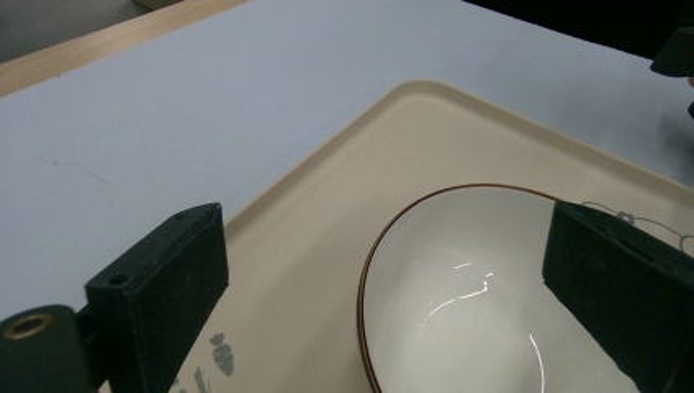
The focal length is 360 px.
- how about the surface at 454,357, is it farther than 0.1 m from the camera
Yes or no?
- yes
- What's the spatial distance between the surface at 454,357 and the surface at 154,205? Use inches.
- ~7.5 in
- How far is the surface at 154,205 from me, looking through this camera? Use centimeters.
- ~21.6 cm
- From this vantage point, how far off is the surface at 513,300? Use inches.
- ~7.2 in
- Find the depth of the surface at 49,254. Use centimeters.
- ~19.1 cm
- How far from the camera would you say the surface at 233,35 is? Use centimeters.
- ~35.0 cm
